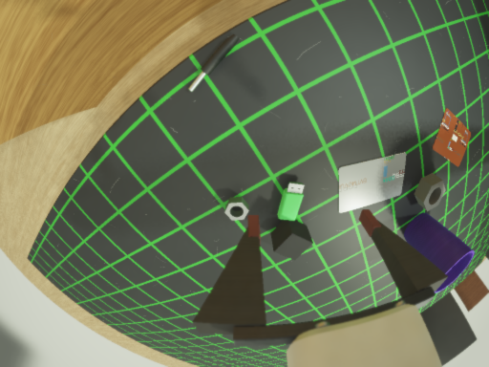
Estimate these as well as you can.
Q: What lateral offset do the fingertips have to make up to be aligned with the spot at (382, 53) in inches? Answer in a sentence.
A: The arm's lateral step to align the jaws with the spot at (382, 53) is 3 inches right.
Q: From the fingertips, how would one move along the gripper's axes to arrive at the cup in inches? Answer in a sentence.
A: To bring the fingertips to the cup, the gripper must move 7 inches right, 2 inches down and 0 inches forward.
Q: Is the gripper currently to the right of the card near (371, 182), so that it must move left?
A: Nope.
